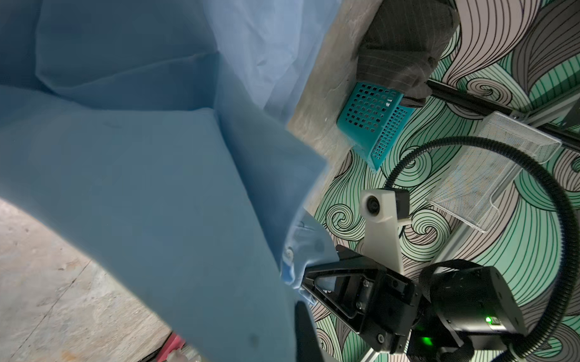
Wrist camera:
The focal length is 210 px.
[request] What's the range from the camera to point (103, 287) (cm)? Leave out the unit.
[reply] 20.6
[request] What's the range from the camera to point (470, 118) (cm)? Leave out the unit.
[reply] 66.1
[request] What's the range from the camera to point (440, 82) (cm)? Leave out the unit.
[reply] 67.3
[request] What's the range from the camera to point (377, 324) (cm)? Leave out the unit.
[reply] 19.5
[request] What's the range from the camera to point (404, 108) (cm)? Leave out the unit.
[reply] 70.1
